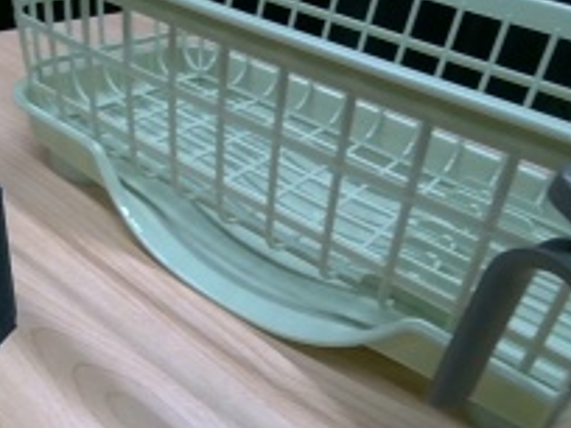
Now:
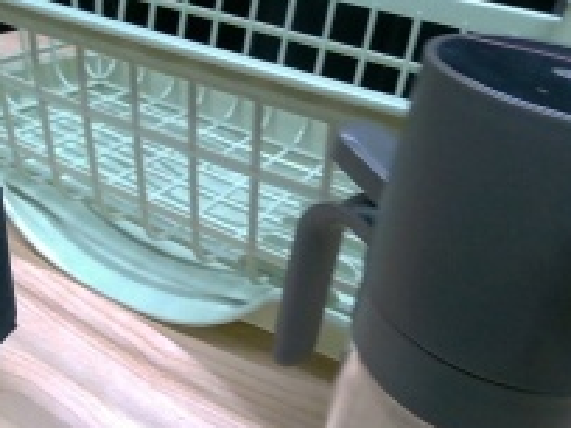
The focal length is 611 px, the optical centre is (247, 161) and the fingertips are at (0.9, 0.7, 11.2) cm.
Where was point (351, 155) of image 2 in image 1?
out of view
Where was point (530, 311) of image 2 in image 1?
out of view
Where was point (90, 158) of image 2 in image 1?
[201, 156]
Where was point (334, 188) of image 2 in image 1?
[501, 221]
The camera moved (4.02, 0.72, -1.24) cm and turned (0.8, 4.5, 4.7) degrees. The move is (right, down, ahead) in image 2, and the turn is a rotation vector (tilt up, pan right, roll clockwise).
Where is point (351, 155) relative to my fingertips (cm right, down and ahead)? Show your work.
Match in image 1: out of view, so can't triangulate
Estimated depth ≈ 16.2 cm
Right of the camera = (x − centre x) × depth ÷ focal length = (351 − 247) × 16.2 ÷ 611 = 2.8 cm
Down from the camera = (y − centre y) × depth ÷ focal length = (155 − 161) × 16.2 ÷ 611 = -0.2 cm
From the fingertips = (right, down, depth) − fingertips = (2.8, -0.2, 16.2) − (0.9, 0.7, 11.2) = (1.9, -0.9, 5.0) cm
If I closed now, would that point be between the fingertips? no
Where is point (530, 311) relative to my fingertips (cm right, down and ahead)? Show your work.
Match in image 1: out of view, so can't triangulate
Estimated depth ≈ 10.7 cm
Right of the camera = (x − centre x) × depth ÷ focal length = (530 − 247) × 10.7 ÷ 611 = 5.0 cm
Down from the camera = (y − centre y) × depth ÷ focal length = (311 − 161) × 10.7 ÷ 611 = 2.6 cm
From the fingertips = (right, down, depth) − fingertips = (5.0, 2.6, 10.7) − (0.9, 0.7, 11.2) = (4.1, 1.9, -0.5) cm
If I closed now, would that point be between the fingertips? maybe
